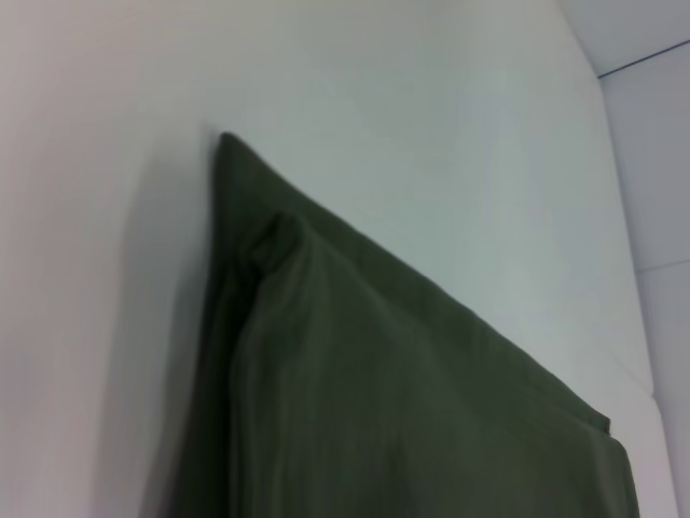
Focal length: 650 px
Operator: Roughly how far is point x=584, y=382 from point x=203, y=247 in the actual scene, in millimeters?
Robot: 473 mm.
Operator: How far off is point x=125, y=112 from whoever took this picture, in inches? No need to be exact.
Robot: 10 in.
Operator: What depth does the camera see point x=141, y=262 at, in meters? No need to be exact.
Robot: 0.24 m.
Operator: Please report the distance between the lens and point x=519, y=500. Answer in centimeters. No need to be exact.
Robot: 42 cm.
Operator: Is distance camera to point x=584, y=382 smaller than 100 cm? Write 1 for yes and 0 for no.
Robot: 1
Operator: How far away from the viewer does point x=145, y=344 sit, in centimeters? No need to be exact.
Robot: 24 cm.
